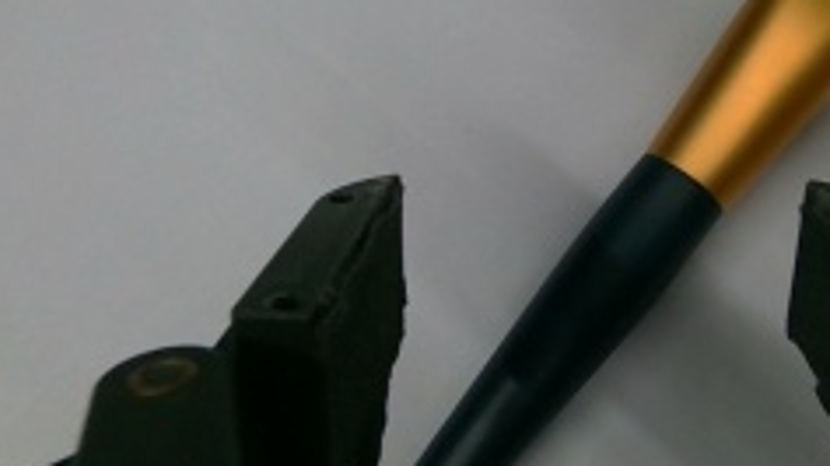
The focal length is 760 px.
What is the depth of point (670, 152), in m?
0.127
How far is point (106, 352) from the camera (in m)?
0.149
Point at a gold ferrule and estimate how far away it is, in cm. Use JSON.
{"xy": [810, 19], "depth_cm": 12.7}
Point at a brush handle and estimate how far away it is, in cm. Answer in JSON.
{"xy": [635, 243], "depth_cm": 12.5}
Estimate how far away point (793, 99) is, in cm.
12.7
